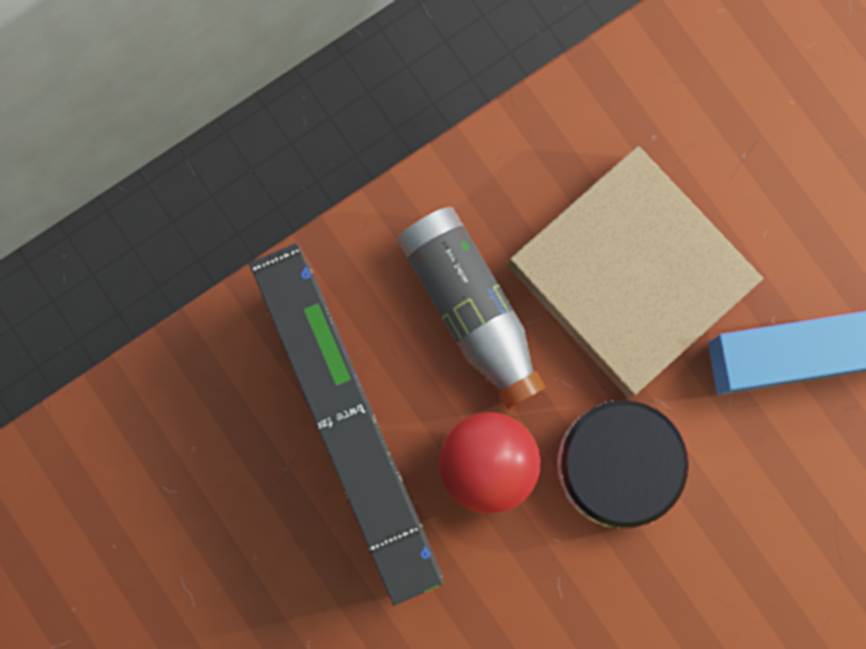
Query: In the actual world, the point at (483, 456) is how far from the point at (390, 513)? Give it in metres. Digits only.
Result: 0.085
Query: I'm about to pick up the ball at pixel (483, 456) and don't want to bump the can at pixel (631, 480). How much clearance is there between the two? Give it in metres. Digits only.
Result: 0.015
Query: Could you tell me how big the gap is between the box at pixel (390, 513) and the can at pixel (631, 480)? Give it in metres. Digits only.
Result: 0.098
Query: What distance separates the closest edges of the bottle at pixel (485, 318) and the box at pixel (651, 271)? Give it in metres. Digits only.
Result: 0.015
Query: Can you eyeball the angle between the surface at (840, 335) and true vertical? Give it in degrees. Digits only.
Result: 90
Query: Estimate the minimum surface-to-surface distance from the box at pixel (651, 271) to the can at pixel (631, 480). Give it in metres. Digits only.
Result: 0.004
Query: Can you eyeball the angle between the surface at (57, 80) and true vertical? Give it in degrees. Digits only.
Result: 0
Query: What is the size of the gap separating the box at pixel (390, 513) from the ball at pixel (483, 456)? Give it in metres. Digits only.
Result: 0.025
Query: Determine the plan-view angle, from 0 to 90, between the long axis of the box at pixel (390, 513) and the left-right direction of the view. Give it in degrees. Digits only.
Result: 67
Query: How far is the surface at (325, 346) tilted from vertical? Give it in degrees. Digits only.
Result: 90
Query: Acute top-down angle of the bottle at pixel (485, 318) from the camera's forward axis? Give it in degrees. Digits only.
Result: 28
